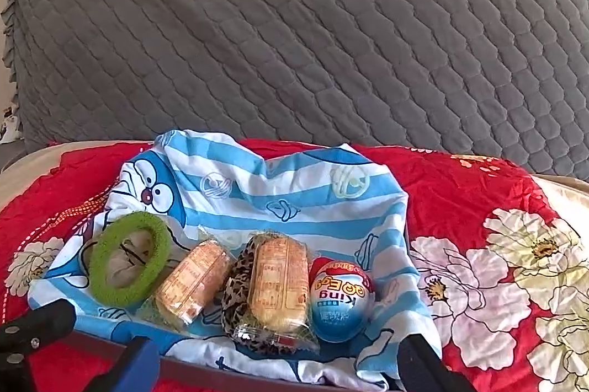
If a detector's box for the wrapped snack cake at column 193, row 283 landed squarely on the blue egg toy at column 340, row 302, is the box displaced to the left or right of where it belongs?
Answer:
Right
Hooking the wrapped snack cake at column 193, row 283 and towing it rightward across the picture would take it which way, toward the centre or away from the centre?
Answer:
Toward the centre
